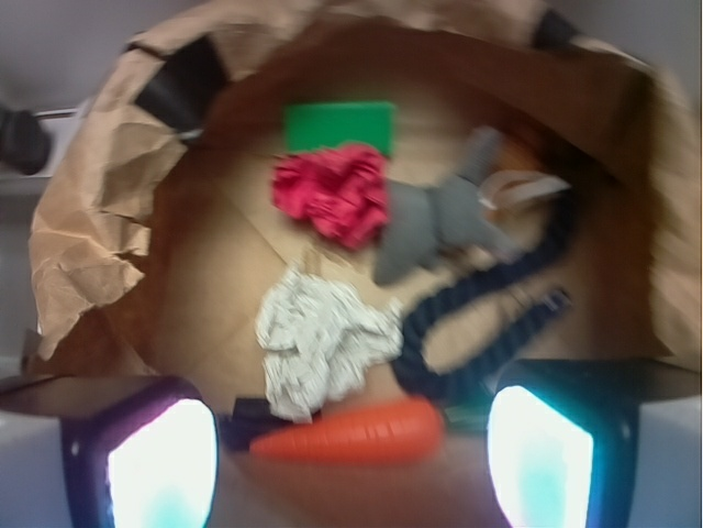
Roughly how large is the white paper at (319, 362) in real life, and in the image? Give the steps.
True span ~ 7.3 cm
Edge pixels: (301, 420), (344, 283)
Span in the image = sqrt((344 - 301)**2 + (420 - 283)**2) = 144 px
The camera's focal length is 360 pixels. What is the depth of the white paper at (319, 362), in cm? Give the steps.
Distance from the camera = focal length * true span / span in the image = 360 * 7.3 / 144 = 18.2 cm
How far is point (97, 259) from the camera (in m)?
0.123
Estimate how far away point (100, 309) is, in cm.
12.0
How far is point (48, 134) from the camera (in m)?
0.259
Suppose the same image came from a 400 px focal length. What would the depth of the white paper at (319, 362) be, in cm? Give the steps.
Distance from the camera = focal length * true span / span in the image = 400 * 7.3 / 144 = 20.3 cm
